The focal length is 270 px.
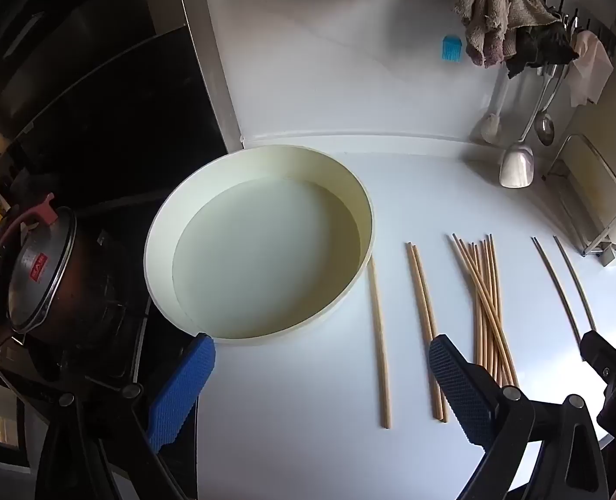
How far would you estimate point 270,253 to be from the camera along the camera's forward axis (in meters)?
0.331

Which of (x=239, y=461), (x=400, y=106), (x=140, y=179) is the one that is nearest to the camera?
(x=239, y=461)

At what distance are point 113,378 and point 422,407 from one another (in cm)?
40.6

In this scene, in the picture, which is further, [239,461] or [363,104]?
[363,104]

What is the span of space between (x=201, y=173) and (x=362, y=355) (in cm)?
33.1

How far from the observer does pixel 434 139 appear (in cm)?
42.7

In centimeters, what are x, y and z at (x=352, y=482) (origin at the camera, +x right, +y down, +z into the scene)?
(4.4, 24.7, 19.8)

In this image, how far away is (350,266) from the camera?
311mm

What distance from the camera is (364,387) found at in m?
0.258

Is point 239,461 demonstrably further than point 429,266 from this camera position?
No

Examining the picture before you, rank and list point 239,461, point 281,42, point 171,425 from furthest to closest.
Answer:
point 281,42
point 239,461
point 171,425

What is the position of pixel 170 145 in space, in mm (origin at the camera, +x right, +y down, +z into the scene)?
(-225, -171, 370)

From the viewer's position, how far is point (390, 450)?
21.4cm

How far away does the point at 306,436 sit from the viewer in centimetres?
23.4

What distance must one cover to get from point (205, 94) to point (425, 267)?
15.15 inches

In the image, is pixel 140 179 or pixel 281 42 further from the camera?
pixel 140 179

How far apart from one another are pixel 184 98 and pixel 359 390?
1.435 feet

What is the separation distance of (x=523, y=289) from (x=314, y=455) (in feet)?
1.177

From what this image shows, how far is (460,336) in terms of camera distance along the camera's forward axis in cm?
27.4

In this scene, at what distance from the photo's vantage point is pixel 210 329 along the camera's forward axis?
28.2 cm

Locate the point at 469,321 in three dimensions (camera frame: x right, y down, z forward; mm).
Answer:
(204, 89, 282)

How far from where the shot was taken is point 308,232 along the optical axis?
0.344 metres

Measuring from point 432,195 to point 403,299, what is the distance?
0.648ft
